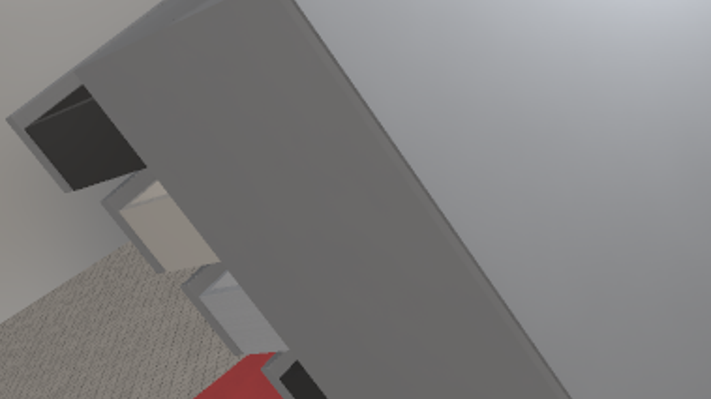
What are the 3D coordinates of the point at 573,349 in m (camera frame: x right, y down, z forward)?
(0.139, 0.097, 0.864)

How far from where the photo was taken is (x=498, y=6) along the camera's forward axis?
0.866 m

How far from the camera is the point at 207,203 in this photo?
0.973 metres

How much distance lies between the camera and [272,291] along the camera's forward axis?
3.269ft

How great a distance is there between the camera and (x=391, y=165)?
0.807 m

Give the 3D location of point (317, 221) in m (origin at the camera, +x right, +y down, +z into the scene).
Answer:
(-0.024, 0.015, 0.898)

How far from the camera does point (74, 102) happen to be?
3.743ft

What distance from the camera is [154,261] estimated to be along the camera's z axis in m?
1.127

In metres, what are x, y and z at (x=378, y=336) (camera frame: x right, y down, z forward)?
(0.016, 0.095, 0.945)

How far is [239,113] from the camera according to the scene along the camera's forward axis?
87.3 cm

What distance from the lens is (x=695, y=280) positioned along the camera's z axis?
943 mm

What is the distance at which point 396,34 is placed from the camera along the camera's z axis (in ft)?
2.670
